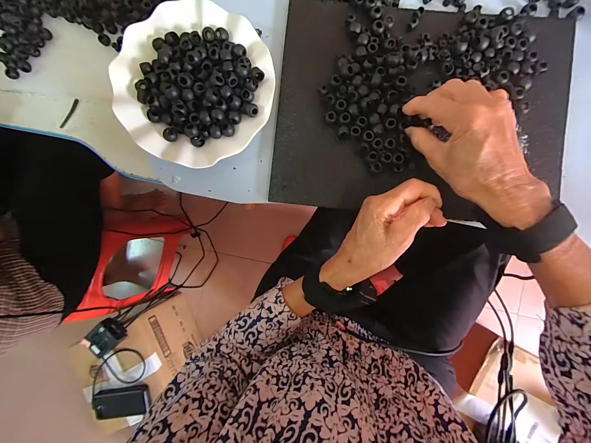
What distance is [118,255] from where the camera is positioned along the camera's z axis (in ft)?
3.269

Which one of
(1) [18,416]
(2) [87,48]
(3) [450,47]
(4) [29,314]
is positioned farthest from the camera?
(1) [18,416]

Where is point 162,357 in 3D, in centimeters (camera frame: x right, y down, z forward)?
(-38.8, 39.7, 76.6)

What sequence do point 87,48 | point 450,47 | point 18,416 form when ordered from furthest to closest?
point 18,416 > point 87,48 > point 450,47

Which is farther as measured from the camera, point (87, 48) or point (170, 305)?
point (170, 305)

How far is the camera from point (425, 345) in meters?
0.422

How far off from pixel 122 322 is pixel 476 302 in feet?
2.732

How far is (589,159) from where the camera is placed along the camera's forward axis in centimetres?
30.7

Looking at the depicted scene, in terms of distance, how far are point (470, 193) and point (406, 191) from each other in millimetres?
54

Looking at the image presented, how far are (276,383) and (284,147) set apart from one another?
262 millimetres

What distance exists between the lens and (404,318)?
0.444 meters

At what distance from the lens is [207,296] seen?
3.413ft

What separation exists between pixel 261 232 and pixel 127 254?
1.742 feet

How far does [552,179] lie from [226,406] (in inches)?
17.11

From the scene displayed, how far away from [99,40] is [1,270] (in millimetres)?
396

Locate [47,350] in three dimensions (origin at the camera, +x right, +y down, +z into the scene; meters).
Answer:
(-0.658, 0.343, 0.694)

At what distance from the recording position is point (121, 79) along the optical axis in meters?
0.303

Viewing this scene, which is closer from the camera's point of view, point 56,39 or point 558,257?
point 558,257

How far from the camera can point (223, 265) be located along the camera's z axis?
1072 mm

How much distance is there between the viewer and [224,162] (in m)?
0.320

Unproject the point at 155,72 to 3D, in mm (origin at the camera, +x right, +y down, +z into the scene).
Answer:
(-157, -167, 294)

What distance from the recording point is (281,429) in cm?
21.7

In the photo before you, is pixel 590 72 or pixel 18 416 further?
pixel 18 416
